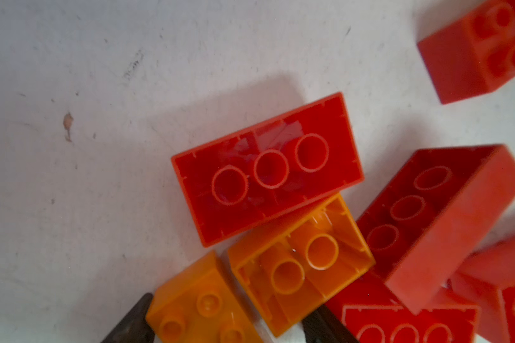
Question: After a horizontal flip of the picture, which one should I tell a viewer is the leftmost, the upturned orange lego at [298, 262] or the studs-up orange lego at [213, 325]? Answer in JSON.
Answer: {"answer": "the upturned orange lego"}

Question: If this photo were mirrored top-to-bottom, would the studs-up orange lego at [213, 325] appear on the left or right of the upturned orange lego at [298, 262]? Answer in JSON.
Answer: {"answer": "left"}

